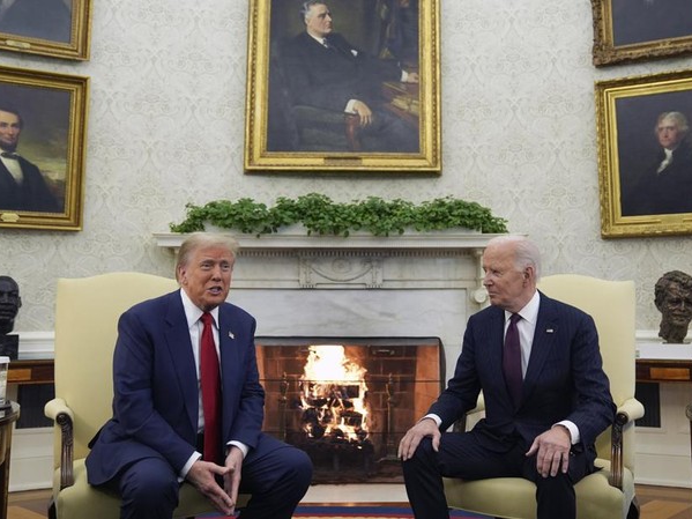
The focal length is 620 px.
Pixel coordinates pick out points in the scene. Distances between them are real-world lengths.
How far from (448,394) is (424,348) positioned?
1968 mm

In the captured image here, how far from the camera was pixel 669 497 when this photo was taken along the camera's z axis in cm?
418

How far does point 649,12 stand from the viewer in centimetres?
483

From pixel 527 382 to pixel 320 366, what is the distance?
8.02ft

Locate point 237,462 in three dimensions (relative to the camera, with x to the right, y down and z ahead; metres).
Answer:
(-0.39, 0.72, 2.21)

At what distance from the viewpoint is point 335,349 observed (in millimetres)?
4710

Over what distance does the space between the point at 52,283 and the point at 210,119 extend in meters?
1.74

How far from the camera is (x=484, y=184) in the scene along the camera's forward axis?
5044 mm

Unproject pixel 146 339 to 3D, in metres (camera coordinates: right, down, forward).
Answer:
(-0.75, 0.30, 2.34)

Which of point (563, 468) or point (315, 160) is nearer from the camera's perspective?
point (563, 468)

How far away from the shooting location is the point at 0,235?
4.45m

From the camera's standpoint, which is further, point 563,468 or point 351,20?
point 351,20

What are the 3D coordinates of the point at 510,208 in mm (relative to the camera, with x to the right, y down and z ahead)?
(1308, -406, 5008)

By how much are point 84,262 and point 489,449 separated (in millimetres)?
3411

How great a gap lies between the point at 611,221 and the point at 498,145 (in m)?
1.05

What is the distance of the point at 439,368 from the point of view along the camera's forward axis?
4.66m

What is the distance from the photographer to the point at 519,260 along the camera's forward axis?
8.29ft

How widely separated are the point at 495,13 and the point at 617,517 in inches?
164

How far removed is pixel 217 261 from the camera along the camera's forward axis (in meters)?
2.40

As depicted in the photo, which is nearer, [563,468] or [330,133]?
[563,468]

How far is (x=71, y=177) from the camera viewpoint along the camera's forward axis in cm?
463
